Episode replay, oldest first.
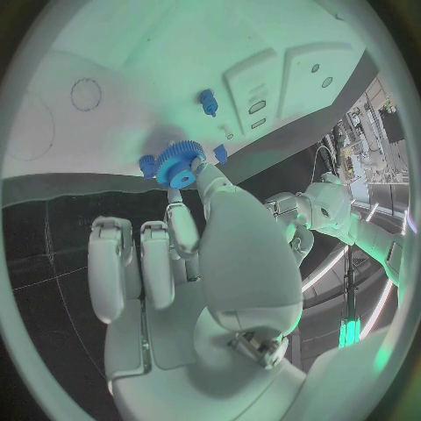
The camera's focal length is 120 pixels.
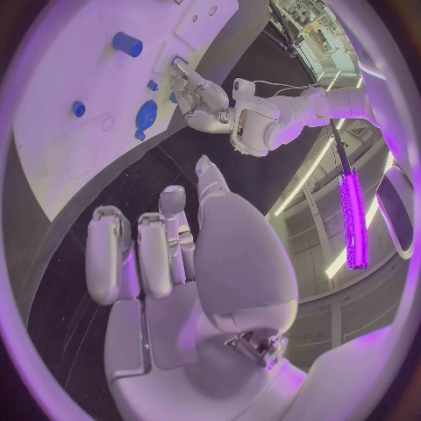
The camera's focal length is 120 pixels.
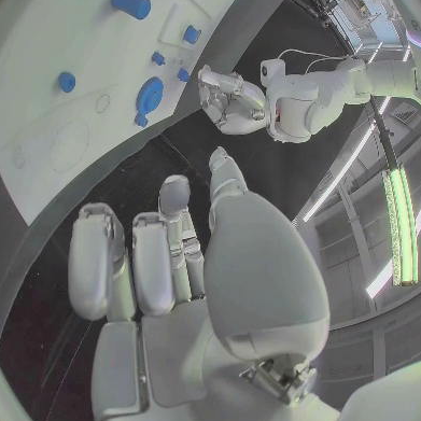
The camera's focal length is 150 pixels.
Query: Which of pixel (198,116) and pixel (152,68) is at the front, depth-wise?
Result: Pixel (152,68), I think.
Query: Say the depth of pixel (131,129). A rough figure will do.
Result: It's roughly 10 inches from the lens.
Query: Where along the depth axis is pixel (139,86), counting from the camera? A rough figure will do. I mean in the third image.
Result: The depth is 8 inches.
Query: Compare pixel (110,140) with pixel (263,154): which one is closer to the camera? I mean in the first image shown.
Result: Pixel (110,140) is nearer.
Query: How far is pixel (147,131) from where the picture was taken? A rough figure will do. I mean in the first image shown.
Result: Pixel (147,131) sits about 4 inches away.
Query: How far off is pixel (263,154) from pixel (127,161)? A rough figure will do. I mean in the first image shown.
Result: About 14 inches apart.
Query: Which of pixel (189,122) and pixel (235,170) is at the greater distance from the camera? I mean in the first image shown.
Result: Pixel (235,170) sits farther back.
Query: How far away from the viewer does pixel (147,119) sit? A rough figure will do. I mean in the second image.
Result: It's about 8 inches away.
